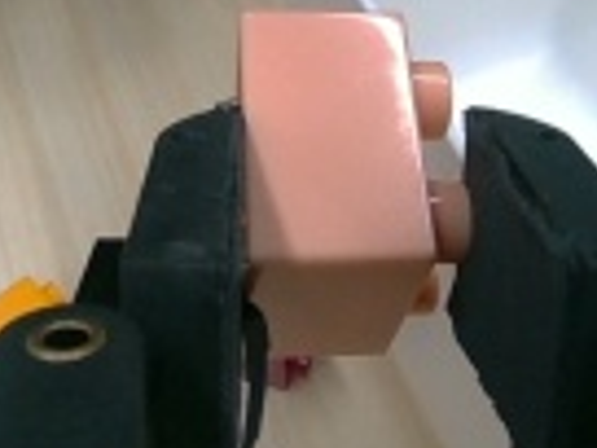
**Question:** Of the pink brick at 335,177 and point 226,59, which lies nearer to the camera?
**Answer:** That would be the pink brick at 335,177.

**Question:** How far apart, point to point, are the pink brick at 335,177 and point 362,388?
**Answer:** Just about 20.7 centimeters.

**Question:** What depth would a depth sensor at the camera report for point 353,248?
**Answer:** Around 9.5 centimeters.

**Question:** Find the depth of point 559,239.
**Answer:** Around 7.9 centimeters.

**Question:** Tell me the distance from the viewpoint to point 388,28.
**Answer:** Around 11.3 centimeters.

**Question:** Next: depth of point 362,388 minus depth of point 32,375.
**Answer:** Roughly 23.3 centimeters farther from the camera.

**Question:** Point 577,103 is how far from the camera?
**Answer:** It's roughly 34.3 centimeters from the lens.

